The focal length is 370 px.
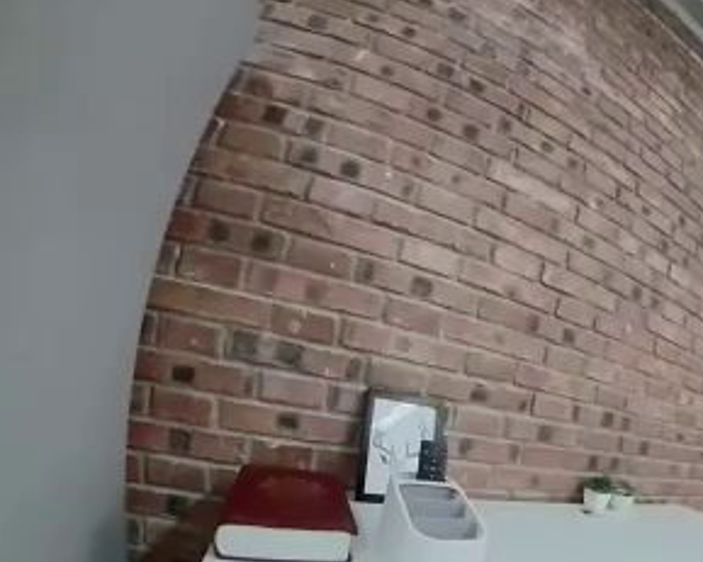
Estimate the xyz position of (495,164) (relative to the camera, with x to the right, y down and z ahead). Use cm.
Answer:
(29.2, -27.0, 79.4)

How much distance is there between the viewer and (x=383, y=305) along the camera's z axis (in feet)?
2.33

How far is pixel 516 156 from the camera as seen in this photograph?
2.643ft

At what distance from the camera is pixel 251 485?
0.49 m

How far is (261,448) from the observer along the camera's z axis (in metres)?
0.64

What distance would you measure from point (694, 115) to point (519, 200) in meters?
0.92

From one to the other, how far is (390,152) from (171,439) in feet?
2.15

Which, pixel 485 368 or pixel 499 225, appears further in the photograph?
pixel 499 225

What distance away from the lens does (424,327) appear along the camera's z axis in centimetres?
70.9

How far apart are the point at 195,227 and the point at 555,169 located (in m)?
0.76

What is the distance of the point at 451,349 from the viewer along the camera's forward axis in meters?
0.71

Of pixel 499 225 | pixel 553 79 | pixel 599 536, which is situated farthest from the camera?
pixel 553 79

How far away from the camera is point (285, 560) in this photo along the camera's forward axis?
364 mm

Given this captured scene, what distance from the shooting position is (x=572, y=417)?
70.7cm

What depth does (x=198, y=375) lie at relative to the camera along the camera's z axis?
0.66m

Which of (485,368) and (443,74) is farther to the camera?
(443,74)

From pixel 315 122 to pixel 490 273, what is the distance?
0.45 meters

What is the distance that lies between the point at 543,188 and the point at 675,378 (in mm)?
685

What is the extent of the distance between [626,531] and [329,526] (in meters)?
0.63

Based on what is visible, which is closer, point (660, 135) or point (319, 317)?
point (319, 317)

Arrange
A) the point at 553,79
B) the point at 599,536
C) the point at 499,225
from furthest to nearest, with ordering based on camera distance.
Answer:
the point at 553,79
the point at 499,225
the point at 599,536

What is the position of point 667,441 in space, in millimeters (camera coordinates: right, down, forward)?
(901, 427, 726)

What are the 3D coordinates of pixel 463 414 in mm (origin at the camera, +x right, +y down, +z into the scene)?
(213, 263, 684)
